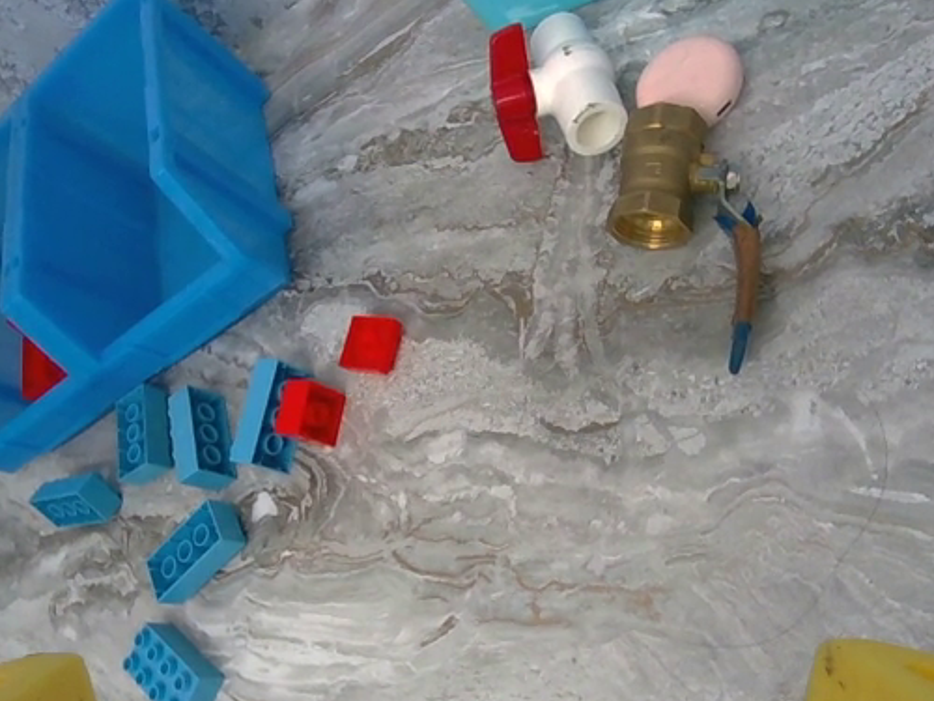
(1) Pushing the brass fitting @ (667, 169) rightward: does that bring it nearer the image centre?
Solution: no
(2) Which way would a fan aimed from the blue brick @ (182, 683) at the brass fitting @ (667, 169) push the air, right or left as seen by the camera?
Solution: right
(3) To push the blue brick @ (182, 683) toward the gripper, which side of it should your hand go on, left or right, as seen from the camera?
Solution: left
